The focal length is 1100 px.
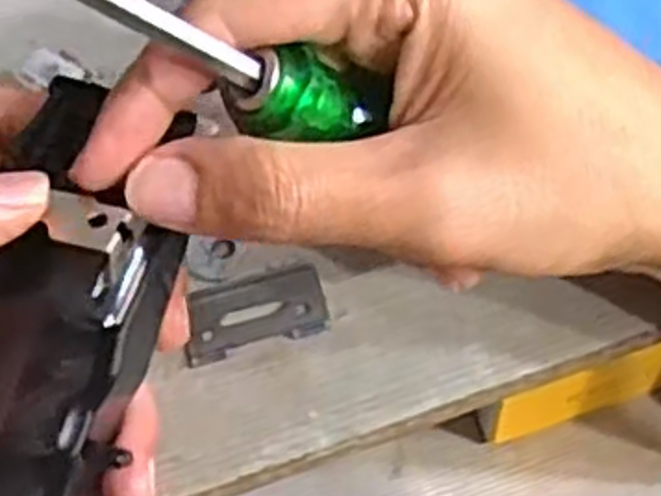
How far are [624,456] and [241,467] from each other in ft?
1.050

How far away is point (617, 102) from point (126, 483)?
0.477ft

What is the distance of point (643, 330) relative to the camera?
300 mm

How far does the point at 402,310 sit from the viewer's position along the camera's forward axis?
1.025 ft

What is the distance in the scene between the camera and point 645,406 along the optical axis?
565 millimetres

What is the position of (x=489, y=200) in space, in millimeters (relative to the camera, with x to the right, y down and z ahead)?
(34, -10, 233)

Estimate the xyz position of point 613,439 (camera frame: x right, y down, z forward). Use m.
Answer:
(0.145, 0.098, 0.561)

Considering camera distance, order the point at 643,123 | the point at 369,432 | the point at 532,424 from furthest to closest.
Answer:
the point at 532,424, the point at 369,432, the point at 643,123

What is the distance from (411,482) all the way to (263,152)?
1.189 feet

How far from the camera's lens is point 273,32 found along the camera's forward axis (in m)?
0.233

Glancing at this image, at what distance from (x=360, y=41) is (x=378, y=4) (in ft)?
0.033

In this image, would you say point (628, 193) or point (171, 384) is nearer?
point (628, 193)

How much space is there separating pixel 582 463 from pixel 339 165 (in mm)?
374

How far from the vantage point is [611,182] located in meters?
0.237

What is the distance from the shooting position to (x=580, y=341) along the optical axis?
29.9 cm

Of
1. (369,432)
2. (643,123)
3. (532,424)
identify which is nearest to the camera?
(643,123)

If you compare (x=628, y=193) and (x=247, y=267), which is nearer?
(x=628, y=193)

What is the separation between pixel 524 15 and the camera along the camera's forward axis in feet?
0.768

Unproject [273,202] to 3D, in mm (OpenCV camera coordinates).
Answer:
(-12, -10, 233)

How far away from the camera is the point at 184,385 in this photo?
30.5 centimetres

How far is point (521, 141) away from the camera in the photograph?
0.231m

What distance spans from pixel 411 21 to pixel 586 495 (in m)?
0.387

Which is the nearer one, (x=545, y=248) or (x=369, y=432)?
(x=545, y=248)
